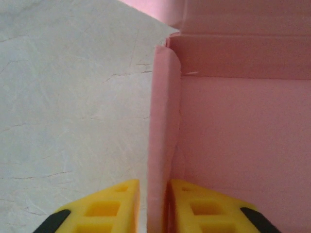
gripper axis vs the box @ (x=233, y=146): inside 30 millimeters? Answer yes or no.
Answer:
no
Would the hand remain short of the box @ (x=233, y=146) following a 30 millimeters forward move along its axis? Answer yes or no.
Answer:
no
